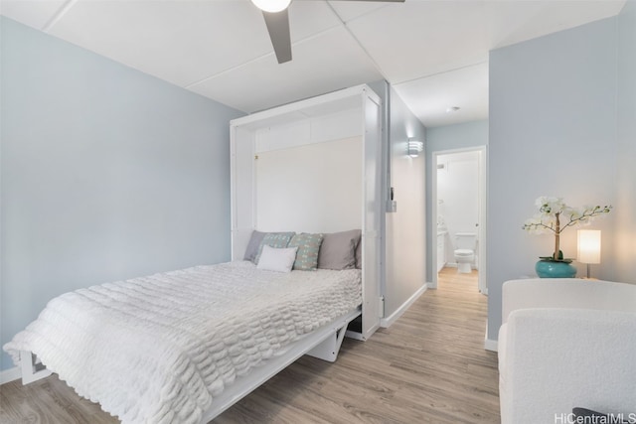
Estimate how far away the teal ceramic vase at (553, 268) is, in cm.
182.0
